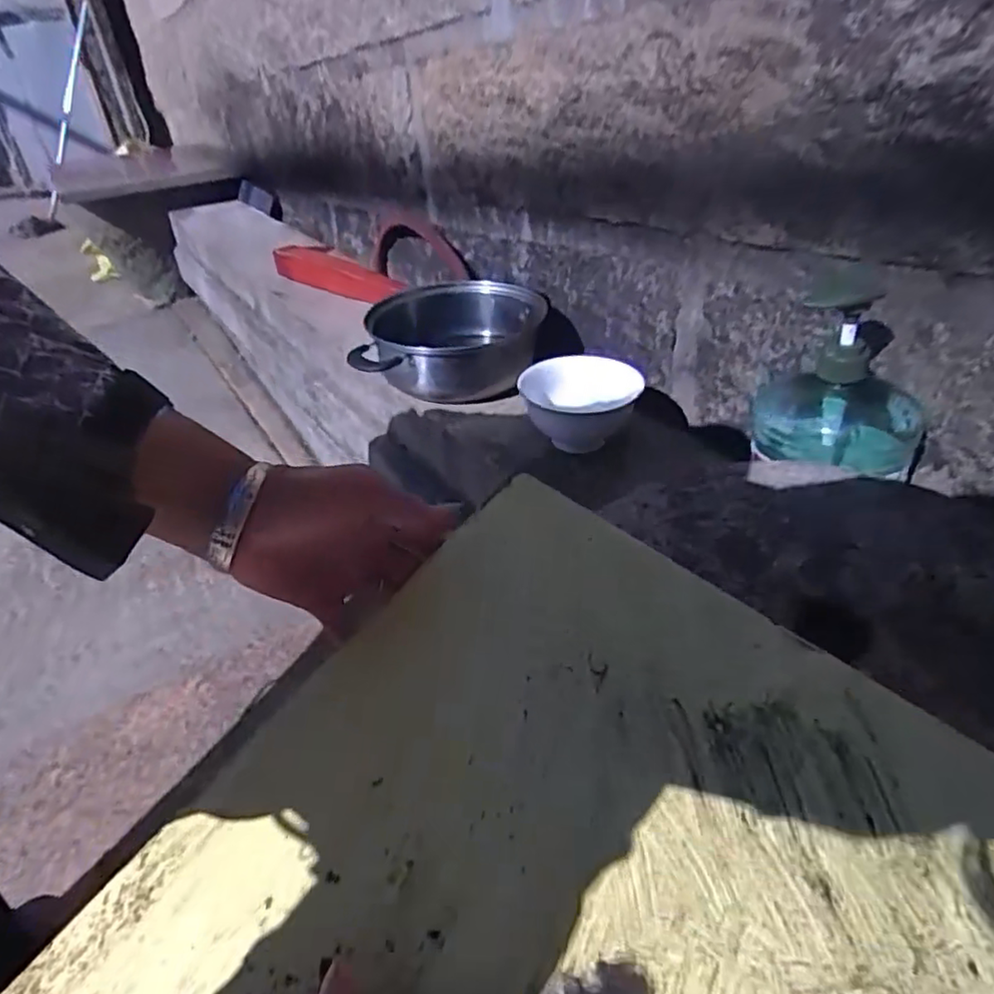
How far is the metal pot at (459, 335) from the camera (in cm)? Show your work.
Endpoints: (347, 354), (533, 354)
True size ~ 23.5 cm
Apparent size = 533 - 347 = 186 px
Focal length ~ 640 px
Distance from the camera = focal length * true size / apparent size = 640 * 23.5 / 186 = 80.9 cm
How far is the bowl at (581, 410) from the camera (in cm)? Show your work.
Endpoints: (517, 388), (644, 388)
True size ~ 13.4 cm
Apparent size = 644 - 517 = 127 px
Distance from the camera = focal length * true size / apparent size = 640 * 13.4 / 127 = 67.5 cm
